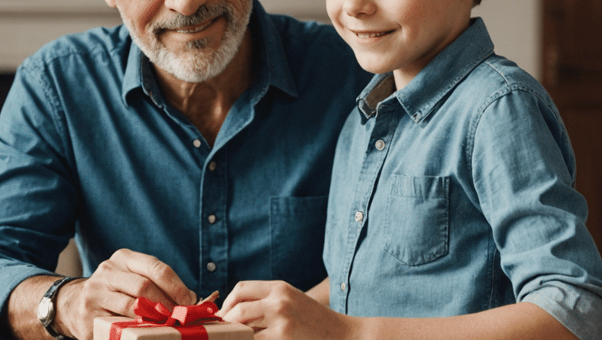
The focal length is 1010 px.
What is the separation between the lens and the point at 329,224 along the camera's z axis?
1.31m

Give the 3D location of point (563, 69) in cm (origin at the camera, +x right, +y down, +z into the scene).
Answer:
(162, -62, 633)

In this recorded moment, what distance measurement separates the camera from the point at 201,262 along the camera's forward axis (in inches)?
59.0

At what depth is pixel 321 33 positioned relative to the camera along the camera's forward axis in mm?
1647

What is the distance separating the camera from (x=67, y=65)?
1530 mm

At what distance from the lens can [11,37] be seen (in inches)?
226

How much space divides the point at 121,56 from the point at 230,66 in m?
0.17

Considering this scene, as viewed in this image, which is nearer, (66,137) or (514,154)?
(514,154)

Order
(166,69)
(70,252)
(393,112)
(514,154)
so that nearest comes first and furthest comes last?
(514,154)
(393,112)
(166,69)
(70,252)

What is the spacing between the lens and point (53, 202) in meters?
1.43

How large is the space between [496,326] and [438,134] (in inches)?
9.1

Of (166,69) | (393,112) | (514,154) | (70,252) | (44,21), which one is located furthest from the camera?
(44,21)

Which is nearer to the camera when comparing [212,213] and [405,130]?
[405,130]

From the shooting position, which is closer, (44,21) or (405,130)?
(405,130)

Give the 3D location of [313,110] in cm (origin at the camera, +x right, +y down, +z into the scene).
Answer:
(2, -9, 155)

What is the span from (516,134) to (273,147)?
54 centimetres

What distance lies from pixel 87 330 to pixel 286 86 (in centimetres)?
59

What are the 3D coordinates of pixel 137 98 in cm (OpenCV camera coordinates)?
(-25, -11, 152)

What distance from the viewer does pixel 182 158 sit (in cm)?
150

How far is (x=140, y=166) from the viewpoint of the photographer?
1499 mm

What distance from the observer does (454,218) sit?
1.10m

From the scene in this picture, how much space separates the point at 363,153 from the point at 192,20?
1.15 feet

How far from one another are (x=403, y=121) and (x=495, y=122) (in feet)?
0.55
